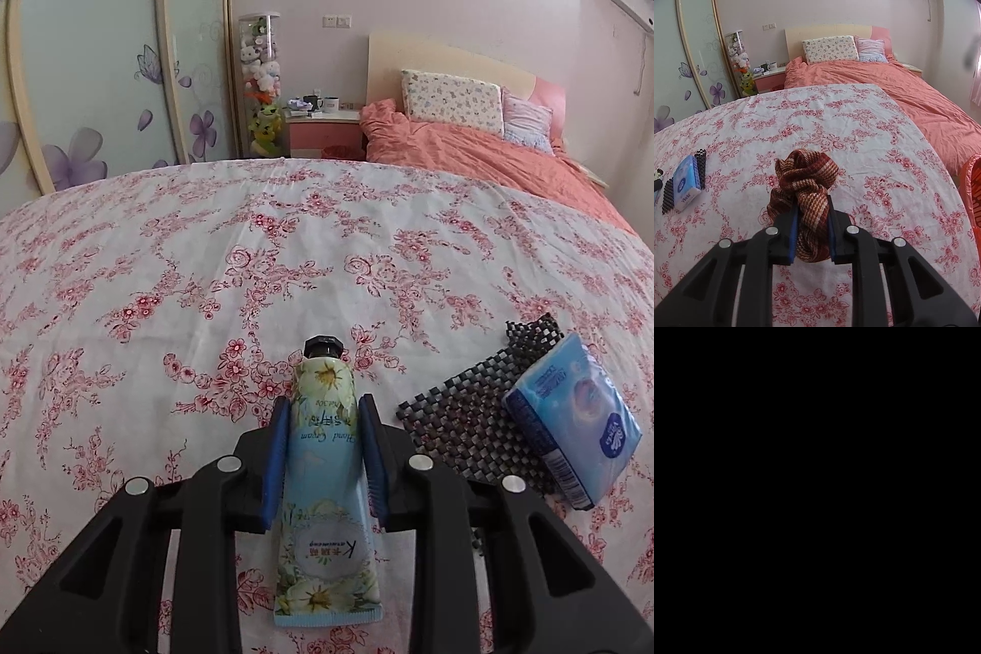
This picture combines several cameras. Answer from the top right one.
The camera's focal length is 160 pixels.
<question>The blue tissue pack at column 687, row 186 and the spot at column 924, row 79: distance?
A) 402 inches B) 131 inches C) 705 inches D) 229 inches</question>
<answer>B) 131 inches</answer>
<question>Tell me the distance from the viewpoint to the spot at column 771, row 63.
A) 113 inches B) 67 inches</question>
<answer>B) 67 inches</answer>
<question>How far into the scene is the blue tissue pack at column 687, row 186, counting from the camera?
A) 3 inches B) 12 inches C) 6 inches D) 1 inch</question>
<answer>C) 6 inches</answer>
